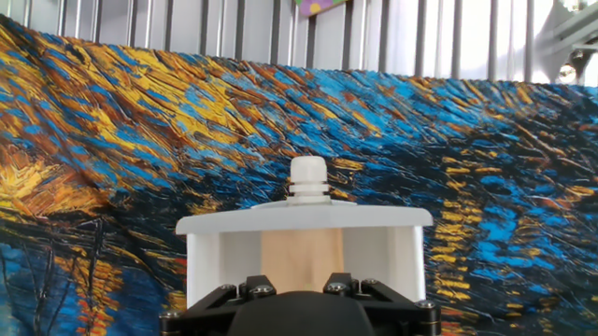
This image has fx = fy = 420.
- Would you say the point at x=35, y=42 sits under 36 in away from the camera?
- yes
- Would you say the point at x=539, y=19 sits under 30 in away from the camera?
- yes
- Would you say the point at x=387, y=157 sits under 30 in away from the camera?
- yes
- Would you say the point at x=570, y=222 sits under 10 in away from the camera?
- no
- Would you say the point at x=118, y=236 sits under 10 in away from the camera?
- no
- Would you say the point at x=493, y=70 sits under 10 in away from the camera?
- no
